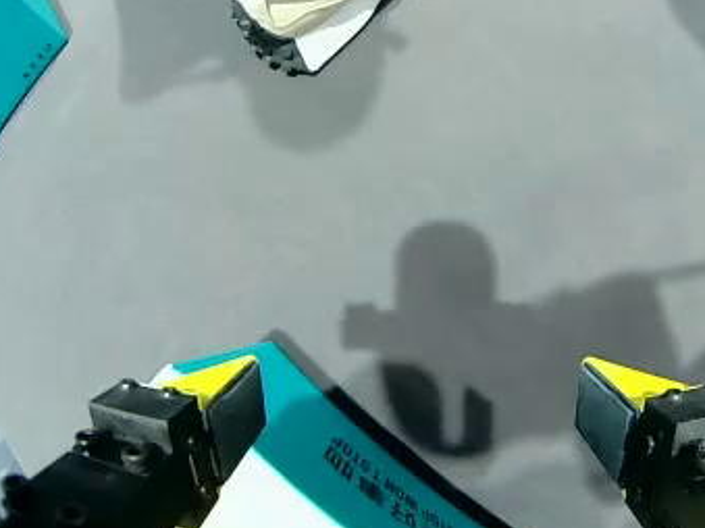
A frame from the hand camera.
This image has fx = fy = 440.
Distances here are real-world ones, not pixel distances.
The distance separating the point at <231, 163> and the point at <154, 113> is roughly 10 centimeters.
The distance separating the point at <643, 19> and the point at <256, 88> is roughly 36 centimeters.
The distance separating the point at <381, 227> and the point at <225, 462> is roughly 24 centimeters.
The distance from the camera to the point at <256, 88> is 34 centimeters.
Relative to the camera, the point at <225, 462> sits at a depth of 9 centimeters.
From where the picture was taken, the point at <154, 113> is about 36 centimeters away.
